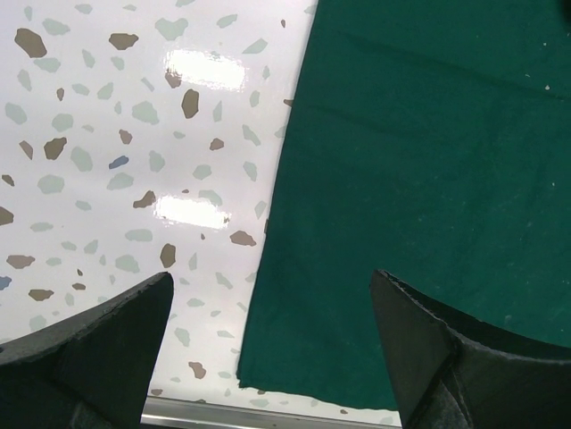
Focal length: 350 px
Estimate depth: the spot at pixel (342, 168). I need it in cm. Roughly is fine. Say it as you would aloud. Twenty-seven centimetres.
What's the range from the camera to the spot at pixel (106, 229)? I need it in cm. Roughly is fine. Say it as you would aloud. Twenty-seven centimetres.
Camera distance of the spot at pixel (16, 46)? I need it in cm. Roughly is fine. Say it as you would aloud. Twenty-four centimetres.
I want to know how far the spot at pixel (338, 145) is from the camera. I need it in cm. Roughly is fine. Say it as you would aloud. Twenty-six centimetres.
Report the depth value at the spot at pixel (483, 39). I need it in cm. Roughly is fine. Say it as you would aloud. Twenty-five centimetres.
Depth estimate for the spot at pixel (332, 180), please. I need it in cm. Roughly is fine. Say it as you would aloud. Twenty-seven centimetres.
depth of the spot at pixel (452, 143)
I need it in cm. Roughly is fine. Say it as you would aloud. Twenty-seven centimetres.
